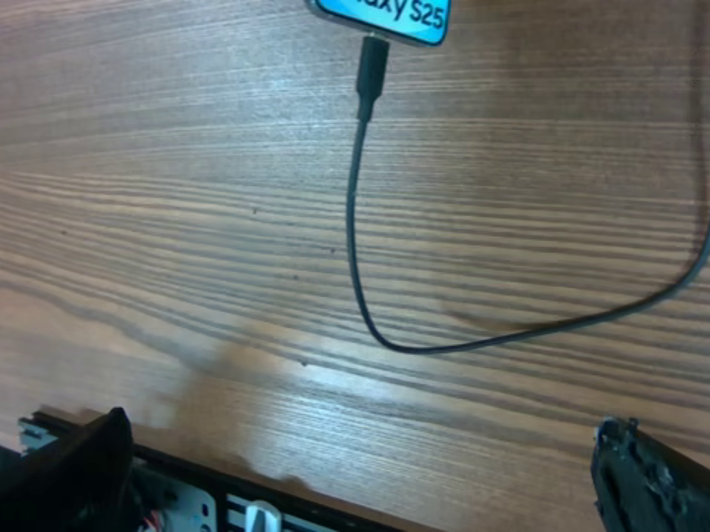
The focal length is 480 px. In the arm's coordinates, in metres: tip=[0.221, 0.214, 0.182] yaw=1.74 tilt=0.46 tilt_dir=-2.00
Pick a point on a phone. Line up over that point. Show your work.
Phone: at (408, 21)
Spot straight below the gripper: (495, 270)
Error right in the image ≈ -0.033 m
Error up in the image ≈ 0.117 m
Image right, in the arm's axes = (cos(yaw), sin(yaw)) = (cos(1.74), sin(1.74)) = (-0.168, 0.986)
Image up, in the arm's axes = (-sin(yaw), cos(yaw)) = (-0.986, -0.168)
Move = error right · image right + error up · image up = -0.033 · (-0.168, 0.986) + 0.117 · (-0.986, -0.168) = (-0.110, -0.052) m
Target = tip + move = (0.221, 0.214) + (-0.110, -0.052) = (0.111, 0.162) m
Distance to move = √((-0.110)² + (-0.052)²) = 0.122 m
Lined up before the move (within 0.02 m)? 0.122 ≥ 0.02, so no
